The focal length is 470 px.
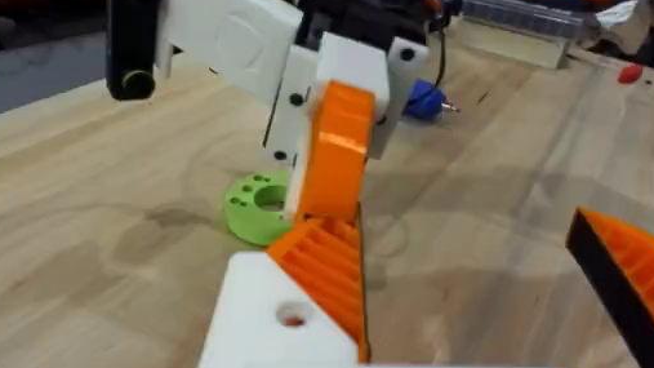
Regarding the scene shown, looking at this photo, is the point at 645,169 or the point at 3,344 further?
the point at 645,169

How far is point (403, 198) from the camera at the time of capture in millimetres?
473

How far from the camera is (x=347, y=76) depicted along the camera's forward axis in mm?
194

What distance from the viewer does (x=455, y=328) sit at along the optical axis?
34.6 centimetres

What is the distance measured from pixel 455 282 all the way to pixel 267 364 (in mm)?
320

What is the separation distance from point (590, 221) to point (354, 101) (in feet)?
0.297

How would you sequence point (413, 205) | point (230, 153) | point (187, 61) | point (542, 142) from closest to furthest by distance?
point (413, 205) → point (230, 153) → point (542, 142) → point (187, 61)

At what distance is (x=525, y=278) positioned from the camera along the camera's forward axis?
39.2 cm

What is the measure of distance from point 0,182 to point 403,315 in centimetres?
39.5

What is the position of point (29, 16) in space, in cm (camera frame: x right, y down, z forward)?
(-83.5, -47.0, 139.2)

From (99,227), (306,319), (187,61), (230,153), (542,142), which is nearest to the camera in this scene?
(306,319)

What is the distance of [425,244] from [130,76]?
0.886 feet

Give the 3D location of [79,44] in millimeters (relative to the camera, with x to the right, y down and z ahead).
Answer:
(-745, -419, 1484)

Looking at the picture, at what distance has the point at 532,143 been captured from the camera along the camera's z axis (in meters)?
0.578

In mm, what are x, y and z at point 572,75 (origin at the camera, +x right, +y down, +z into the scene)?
(410, -181, 768)

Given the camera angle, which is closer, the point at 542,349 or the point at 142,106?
the point at 542,349

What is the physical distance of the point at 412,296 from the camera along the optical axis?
369mm

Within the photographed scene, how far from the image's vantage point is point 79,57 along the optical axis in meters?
1.492

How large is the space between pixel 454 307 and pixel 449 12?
734mm

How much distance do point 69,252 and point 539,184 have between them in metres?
0.463

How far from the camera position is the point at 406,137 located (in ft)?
1.877

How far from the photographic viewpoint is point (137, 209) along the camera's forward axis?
0.440 metres

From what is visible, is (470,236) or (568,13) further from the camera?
(568,13)
